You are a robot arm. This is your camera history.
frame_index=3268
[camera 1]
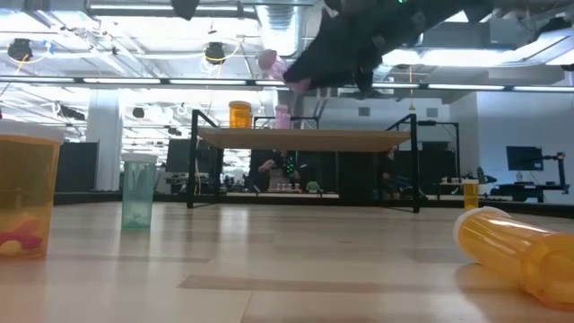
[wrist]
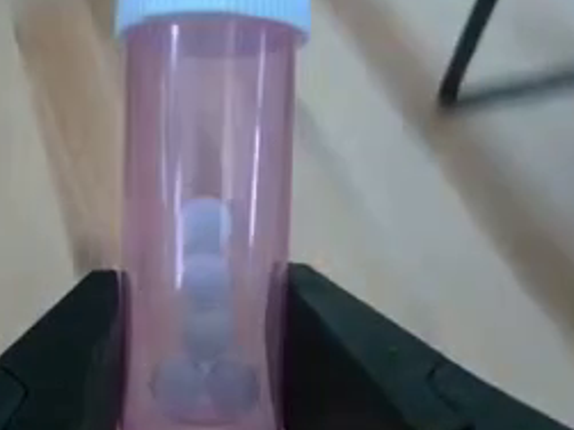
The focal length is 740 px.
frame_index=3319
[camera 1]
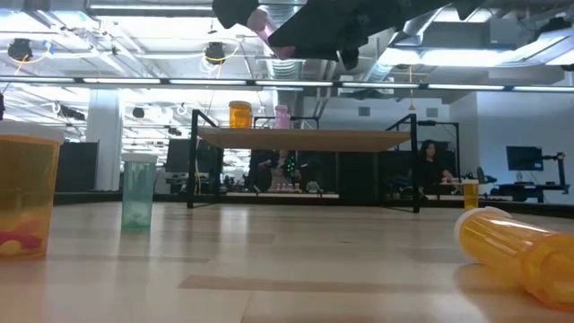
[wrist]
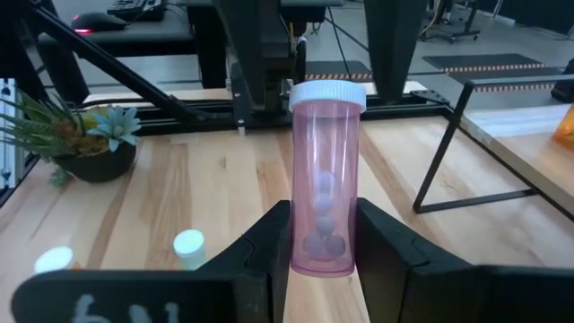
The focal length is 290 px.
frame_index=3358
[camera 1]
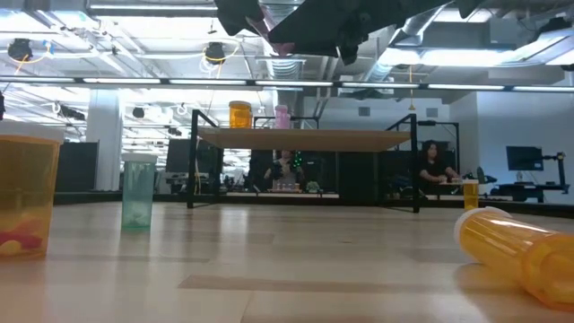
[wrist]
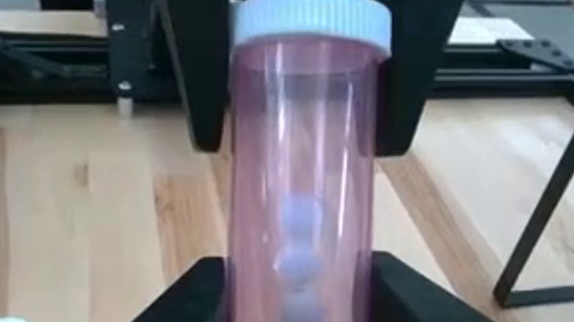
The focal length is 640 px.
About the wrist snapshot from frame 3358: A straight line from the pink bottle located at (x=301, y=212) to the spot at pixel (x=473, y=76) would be 55 centimeters long.
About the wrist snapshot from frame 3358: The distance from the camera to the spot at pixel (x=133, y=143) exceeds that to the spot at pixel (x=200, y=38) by 38 centimeters.
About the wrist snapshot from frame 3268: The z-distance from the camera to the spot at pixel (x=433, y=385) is 7 centimeters.
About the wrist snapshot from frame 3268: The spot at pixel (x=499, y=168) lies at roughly 37 centimeters from the camera.
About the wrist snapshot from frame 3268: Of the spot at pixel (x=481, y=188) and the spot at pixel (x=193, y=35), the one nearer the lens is the spot at pixel (x=193, y=35).
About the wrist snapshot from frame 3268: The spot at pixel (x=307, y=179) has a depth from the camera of 35 centimeters.
